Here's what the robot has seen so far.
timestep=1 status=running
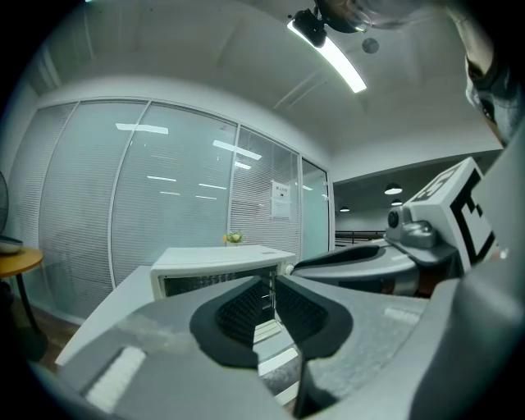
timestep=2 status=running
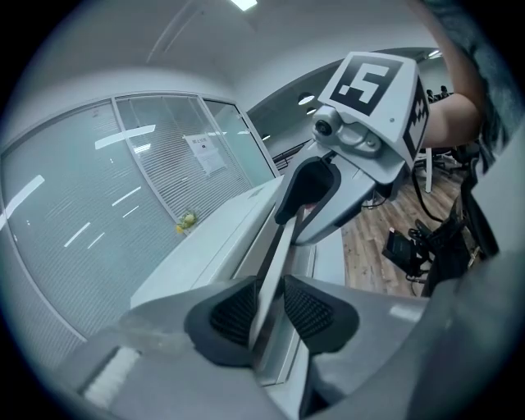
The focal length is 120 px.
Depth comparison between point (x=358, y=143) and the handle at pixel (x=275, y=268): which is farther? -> I'd go with the handle at pixel (x=275, y=268).
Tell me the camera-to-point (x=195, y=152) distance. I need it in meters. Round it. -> 1.1 m from the camera.
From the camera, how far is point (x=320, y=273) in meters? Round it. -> 0.3 m.
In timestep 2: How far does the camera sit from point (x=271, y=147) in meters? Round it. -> 3.8 m from the camera.
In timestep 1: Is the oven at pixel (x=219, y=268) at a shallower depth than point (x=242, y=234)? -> Yes
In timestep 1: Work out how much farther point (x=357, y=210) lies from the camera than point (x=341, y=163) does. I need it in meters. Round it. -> About 1.1 m further away.
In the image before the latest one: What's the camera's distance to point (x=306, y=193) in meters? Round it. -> It's about 2.0 m away.
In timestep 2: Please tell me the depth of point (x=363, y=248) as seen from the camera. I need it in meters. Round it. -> Depth: 1.0 m.
